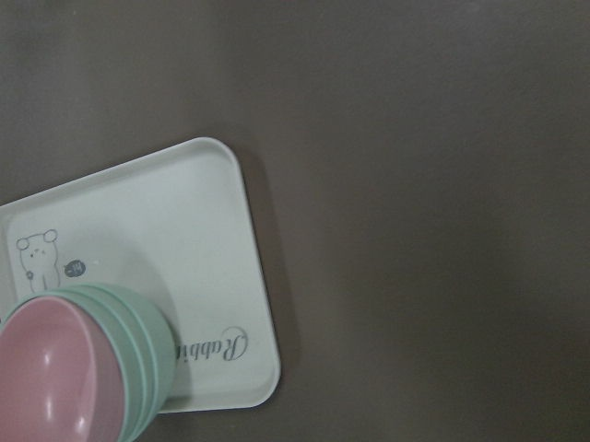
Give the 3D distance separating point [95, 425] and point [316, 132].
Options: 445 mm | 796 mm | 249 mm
249 mm

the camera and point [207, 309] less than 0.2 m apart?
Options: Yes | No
No

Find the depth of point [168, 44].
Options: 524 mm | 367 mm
367 mm

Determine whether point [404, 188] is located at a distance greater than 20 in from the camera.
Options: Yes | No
No

